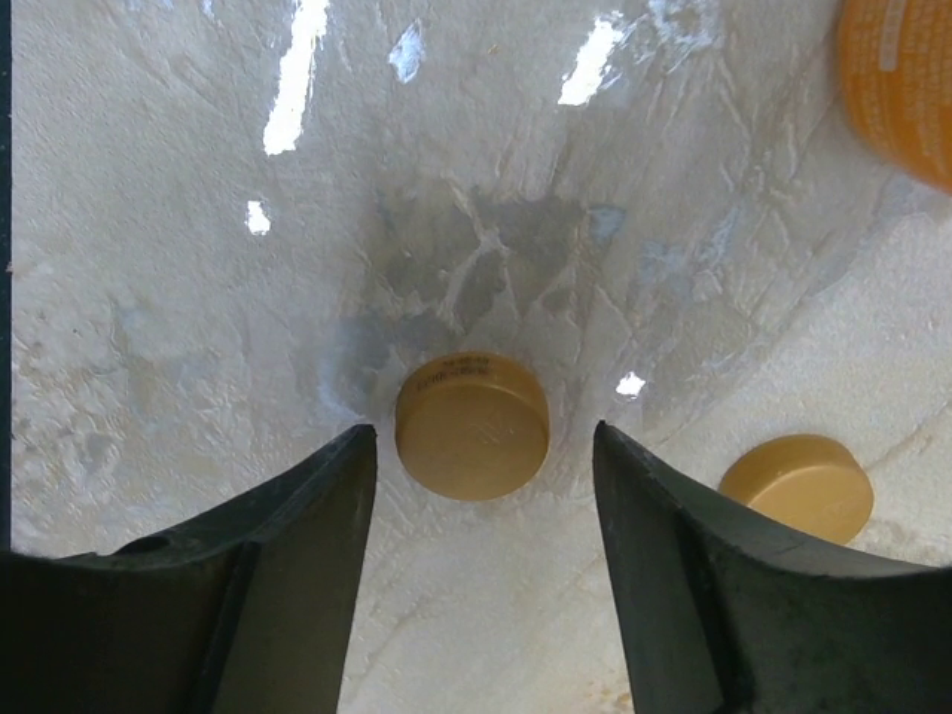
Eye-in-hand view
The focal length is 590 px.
**If the arm picks up the bottle located at (894, 40) and sets it down on the cap located at (470, 409), is its sideways motion in the image rightward?**
No.

**In a copy of this image mirrored top-to-bottom, is the cap located at (470, 409) to the left or right of the bottle located at (894, 40)?**
Left.

**Suppose a sound pulse were emitted from the camera. Which would it hit later, the cap located at (470, 409) or the bottle located at (894, 40)?**
The cap.

